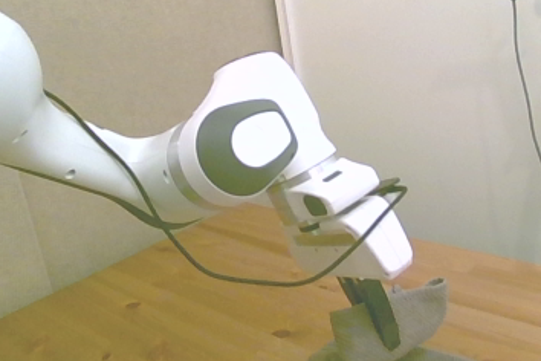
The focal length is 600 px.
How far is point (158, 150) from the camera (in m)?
0.573
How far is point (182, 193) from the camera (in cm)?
55.2
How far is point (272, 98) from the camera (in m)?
0.586
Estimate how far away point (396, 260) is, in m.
0.564
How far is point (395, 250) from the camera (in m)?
0.565
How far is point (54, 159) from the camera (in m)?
0.530
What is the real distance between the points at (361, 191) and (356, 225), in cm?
3.3
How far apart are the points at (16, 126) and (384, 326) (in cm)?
41.2
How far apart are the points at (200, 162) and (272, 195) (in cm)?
12.2
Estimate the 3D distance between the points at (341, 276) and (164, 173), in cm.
22.9
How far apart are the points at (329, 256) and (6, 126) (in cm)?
34.3
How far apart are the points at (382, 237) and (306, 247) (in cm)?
14.7
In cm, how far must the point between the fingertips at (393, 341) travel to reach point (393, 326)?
2.1
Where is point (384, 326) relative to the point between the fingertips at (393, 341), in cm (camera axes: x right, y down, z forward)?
-1.1, -2.2, -1.6
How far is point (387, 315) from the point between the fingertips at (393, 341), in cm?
3.6
